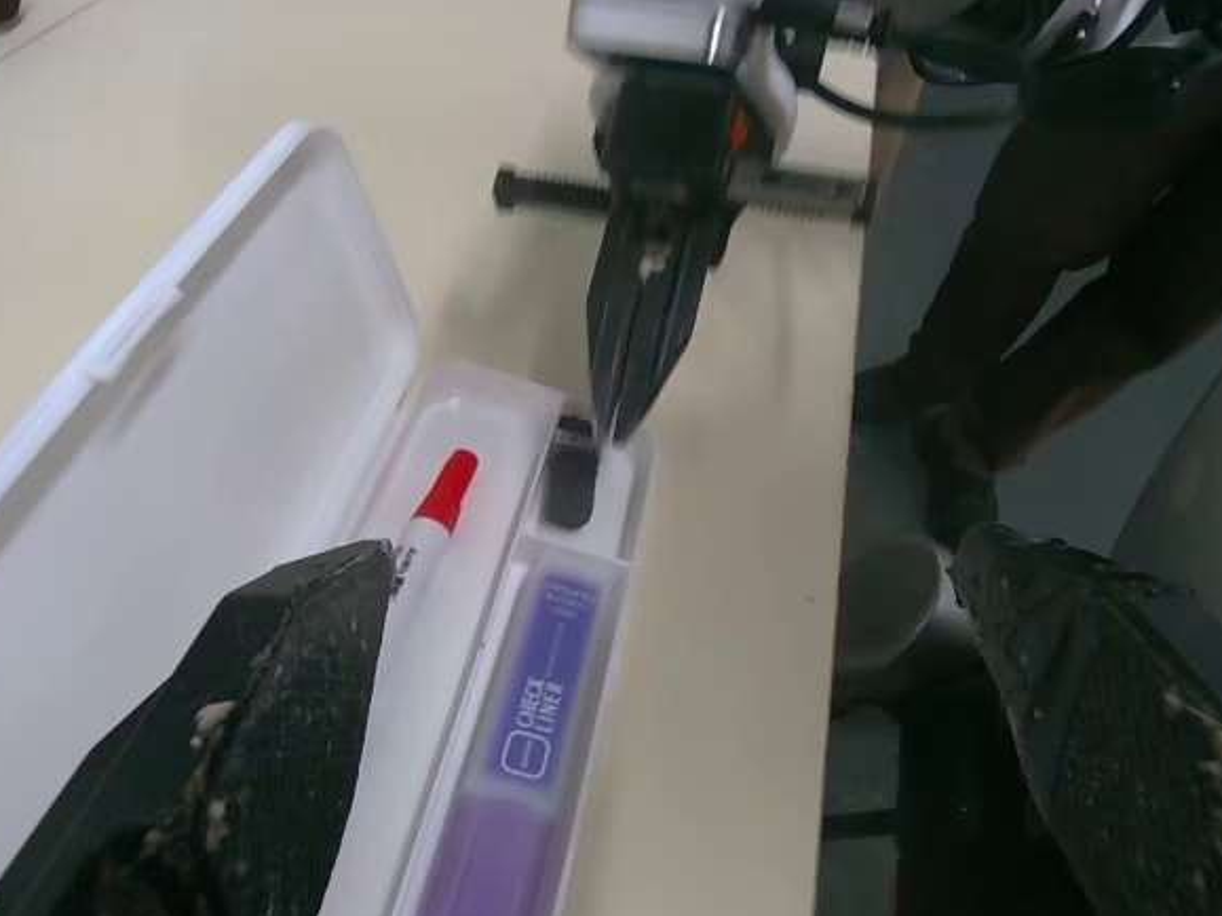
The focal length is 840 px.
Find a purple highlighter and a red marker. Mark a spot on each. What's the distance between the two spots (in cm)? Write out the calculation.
Purple highlighter: at (478, 908), depth ~ 20.0 cm
Red marker: at (427, 535), depth ~ 25.5 cm
Difference across the image ~ 9.1 cm
Depth difference = 25.5 - 20.0 = 5.5 cm
Straight-line distance = sqrt(difference across the image**2 + depth difference**2) = sqrt(9.1**2 + 5.5**2) = 10.6 cm
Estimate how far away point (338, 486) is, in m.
0.257
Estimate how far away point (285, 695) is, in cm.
6.9
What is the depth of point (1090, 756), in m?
0.075
